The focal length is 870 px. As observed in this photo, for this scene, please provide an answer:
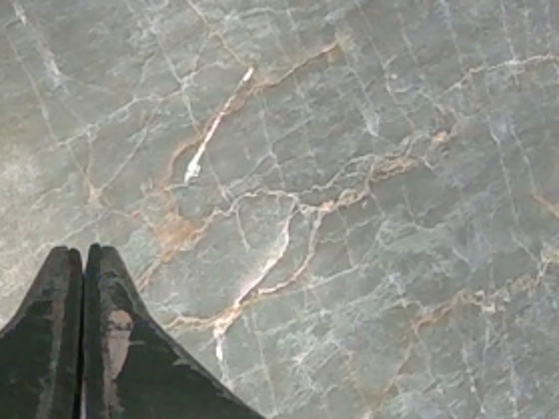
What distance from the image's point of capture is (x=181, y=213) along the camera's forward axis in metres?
0.213

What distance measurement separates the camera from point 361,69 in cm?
23.9

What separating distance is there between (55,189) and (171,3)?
0.053 m

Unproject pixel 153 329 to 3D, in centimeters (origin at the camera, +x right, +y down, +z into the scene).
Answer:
(-1.6, 1.4, 10.4)

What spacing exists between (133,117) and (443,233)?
0.341 ft

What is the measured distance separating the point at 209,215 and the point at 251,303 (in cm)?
2.7

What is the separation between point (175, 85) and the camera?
208 mm

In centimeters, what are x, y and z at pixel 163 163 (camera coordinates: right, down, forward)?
(-2.9, -1.1, 20.8)

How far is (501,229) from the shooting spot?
0.276 meters

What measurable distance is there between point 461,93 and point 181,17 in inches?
3.65

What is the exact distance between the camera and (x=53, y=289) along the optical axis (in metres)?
0.117

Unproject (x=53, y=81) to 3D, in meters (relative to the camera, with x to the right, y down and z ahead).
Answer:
(-0.051, -0.029, 0.190)

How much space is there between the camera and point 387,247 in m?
0.251

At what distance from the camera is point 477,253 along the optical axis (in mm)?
271

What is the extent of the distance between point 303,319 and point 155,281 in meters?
0.046

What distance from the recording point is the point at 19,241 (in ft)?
0.621

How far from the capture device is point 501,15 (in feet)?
0.875

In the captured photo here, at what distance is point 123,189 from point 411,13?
98 mm
